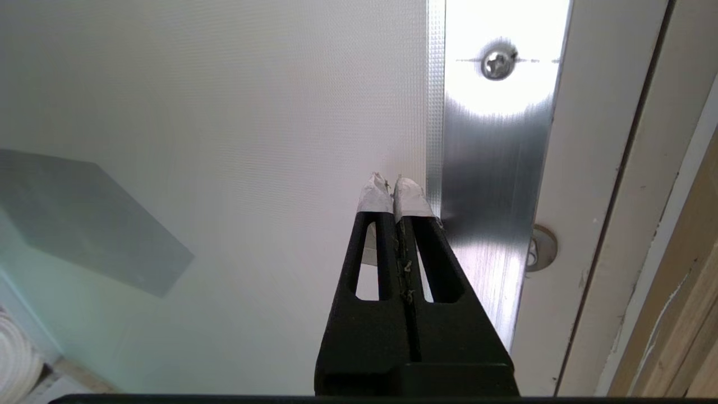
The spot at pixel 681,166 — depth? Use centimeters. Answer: Approximately 25.2 centimeters
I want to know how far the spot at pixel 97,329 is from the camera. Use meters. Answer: Approximately 0.453 meters
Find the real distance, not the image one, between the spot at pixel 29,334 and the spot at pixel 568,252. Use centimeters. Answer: Approximately 68.2 centimeters
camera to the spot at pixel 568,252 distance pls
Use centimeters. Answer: Approximately 30.3 centimeters
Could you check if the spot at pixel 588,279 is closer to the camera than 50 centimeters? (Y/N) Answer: Y
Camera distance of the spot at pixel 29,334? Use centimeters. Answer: Approximately 49.3 centimeters
